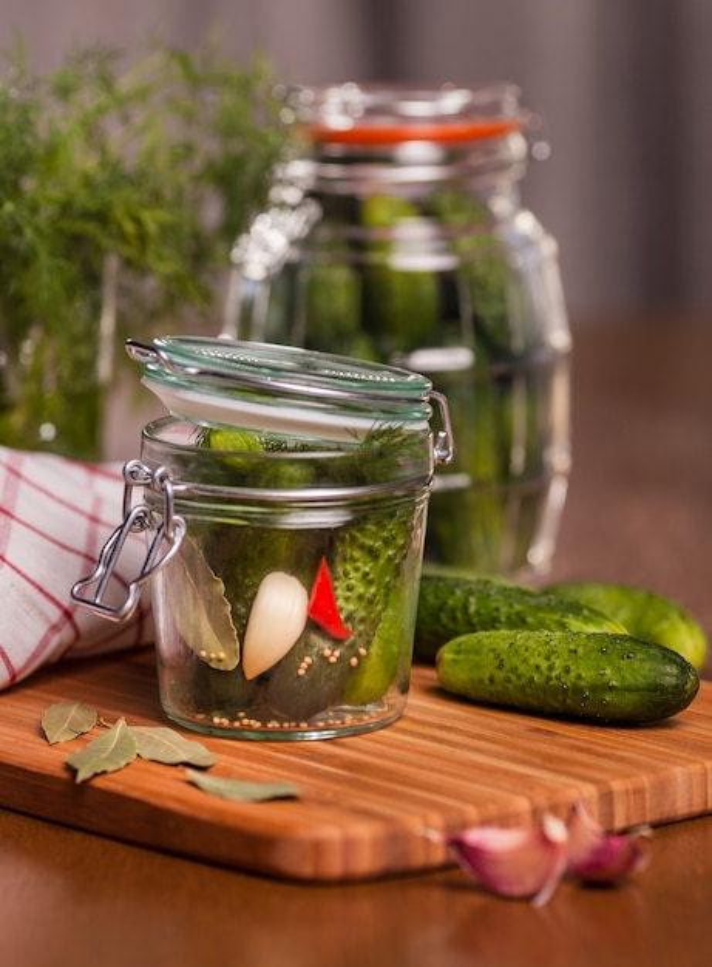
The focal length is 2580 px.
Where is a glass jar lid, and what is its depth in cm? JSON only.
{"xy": [281, 388], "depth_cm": 85.6}
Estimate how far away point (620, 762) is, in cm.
86.9
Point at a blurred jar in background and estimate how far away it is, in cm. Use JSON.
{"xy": [428, 292], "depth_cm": 114.3}
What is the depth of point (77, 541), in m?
0.99
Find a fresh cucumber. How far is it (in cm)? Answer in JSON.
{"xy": [570, 674], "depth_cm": 90.0}
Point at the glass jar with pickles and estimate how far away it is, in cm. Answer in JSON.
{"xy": [277, 535], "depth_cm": 86.5}
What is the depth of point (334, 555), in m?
0.87
